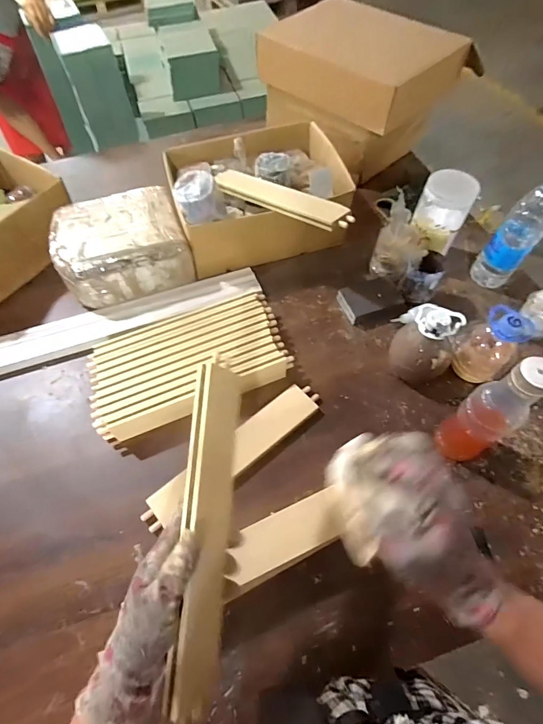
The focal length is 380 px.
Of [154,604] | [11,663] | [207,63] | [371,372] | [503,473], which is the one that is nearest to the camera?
[154,604]

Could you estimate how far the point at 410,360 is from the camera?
0.588m

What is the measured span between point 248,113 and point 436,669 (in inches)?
63.59

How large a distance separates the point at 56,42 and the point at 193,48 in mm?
484

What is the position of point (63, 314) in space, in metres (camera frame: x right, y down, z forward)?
(-0.401, -0.089, 0.708)

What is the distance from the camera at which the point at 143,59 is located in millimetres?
1485

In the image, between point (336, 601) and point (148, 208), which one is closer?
point (336, 601)

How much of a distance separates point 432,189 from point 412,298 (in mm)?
180

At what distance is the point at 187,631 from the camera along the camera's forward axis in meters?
0.289

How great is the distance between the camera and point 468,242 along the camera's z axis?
801mm

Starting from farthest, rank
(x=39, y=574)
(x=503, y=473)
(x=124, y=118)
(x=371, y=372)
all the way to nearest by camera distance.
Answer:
(x=124, y=118) → (x=371, y=372) → (x=503, y=473) → (x=39, y=574)

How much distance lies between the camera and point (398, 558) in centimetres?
27.7

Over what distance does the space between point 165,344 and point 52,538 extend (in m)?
0.327

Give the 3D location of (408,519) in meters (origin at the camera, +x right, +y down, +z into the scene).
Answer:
(0.098, 0.115, 0.271)

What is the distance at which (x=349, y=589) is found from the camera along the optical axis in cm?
46.6

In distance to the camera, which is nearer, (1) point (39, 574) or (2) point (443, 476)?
(2) point (443, 476)

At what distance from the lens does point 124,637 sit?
26.4 centimetres

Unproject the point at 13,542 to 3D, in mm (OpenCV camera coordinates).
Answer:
(-361, 253, 490)

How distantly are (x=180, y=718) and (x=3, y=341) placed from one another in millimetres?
637

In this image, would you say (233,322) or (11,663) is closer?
(11,663)

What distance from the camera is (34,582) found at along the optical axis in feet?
1.521

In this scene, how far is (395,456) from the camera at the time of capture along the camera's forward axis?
11.13 inches

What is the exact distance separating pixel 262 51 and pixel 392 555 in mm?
973
